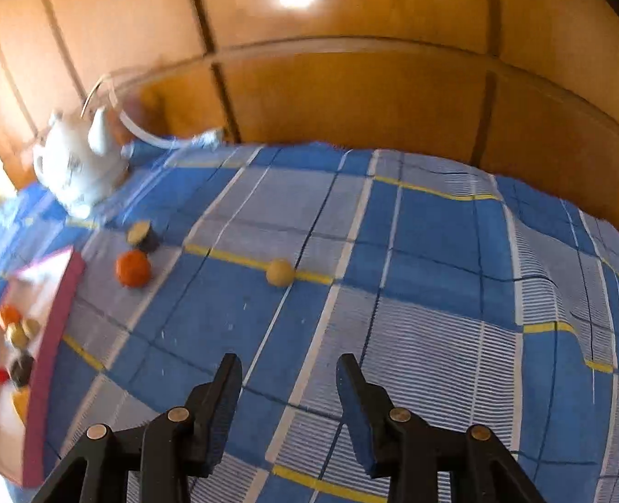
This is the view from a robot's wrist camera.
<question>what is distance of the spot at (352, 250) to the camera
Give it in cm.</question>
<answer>Around 26 centimetres.</answer>
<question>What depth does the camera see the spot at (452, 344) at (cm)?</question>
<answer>That's 19 centimetres.</answer>
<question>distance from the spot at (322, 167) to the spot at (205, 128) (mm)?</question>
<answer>I get 249 millimetres.</answer>
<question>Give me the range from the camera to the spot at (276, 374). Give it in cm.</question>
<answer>Depth: 19 centimetres.</answer>
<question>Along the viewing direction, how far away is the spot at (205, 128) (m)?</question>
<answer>Estimated at 0.45 metres.</answer>
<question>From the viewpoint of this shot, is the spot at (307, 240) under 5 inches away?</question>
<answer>no</answer>
